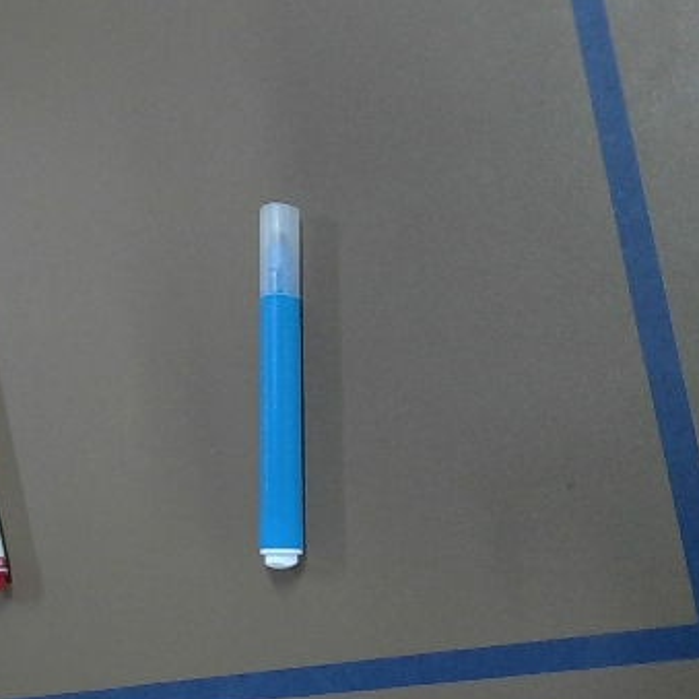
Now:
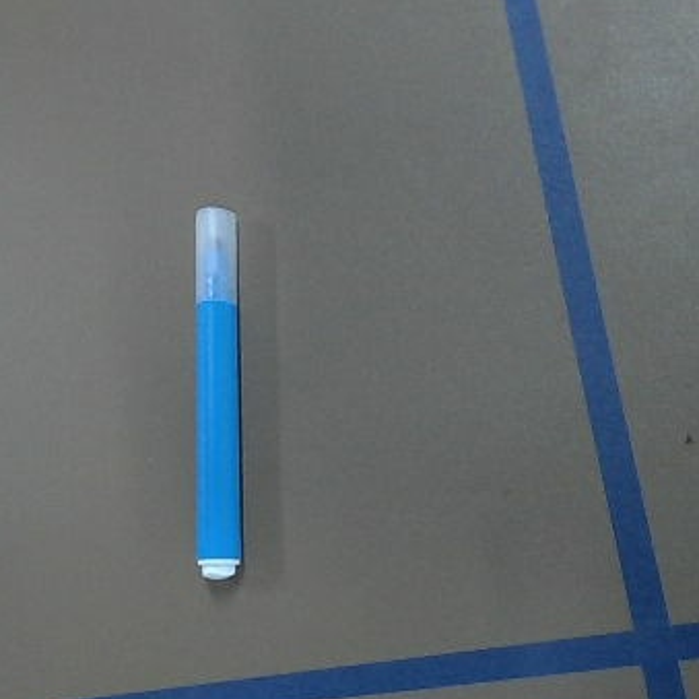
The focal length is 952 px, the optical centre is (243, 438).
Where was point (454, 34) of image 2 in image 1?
[520, 33]
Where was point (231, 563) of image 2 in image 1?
[294, 553]
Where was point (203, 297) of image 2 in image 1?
[266, 292]
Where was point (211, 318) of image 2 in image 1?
[275, 312]
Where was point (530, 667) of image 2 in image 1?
[594, 658]
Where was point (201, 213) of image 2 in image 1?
[265, 208]
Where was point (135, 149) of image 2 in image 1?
[197, 145]
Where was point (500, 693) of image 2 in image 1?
[563, 684]
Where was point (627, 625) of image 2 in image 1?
[692, 619]
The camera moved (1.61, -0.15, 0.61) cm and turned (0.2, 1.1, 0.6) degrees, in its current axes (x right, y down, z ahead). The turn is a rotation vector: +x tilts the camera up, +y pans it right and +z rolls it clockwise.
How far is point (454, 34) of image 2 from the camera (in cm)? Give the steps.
Match in image 1: (520, 33)
Lens distortion: small
Corrected for the turn = (520, 33) rotated by (-0.2, -1.1, -0.6) degrees = (496, 36)
Shift in x = 496 - 454 = 42 px
Pixels from centre = 496 - 243 = 253 px
Depth = (focal length · move right - pixels from centre · move ahead) / shift = (952 · 1.61 - 253 · 0.61) / 42 = (1532.72 - 154.33) / 42 = 1378.39 / 42 = 32.8 cm
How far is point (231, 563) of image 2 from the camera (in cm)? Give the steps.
Match in image 1: (294, 553)
Lens distortion: small
Corrected for the turn = (294, 553) rotated by (-0.2, -1.1, -0.6) degrees = (277, 556)
Shift in x = 277 - 231 = 46 px
Pixels from centre = 277 - 243 = 34 px
Depth = (focal length · move right - pixels from centre · move ahead) / shift = (952 · 1.61 - 34 · 0.61) / 46 = (1532.72 - 20.74) / 46 = 1511.98 / 46 = 32.9 cm
